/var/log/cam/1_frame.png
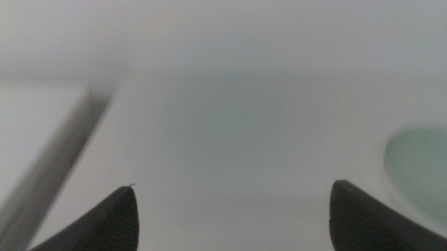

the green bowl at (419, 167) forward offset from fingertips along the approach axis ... 262mm.
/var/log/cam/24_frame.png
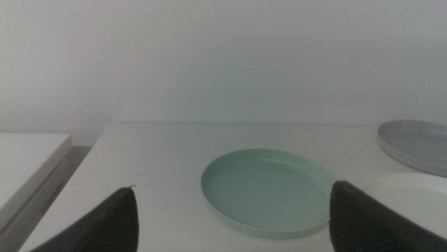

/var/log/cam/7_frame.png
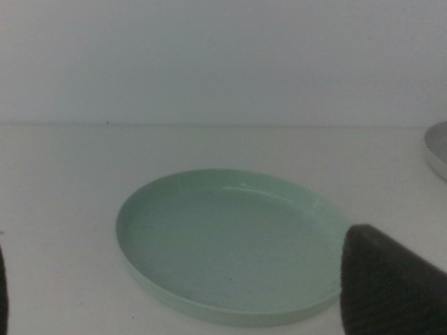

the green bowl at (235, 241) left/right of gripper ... Right.
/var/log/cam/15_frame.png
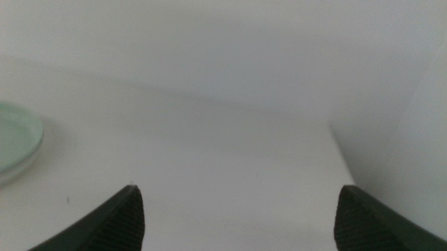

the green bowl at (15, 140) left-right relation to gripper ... Left.
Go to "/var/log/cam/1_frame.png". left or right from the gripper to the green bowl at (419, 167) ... Right.
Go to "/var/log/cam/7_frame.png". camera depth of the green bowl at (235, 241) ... 441mm.
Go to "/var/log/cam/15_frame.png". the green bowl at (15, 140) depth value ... 400mm.
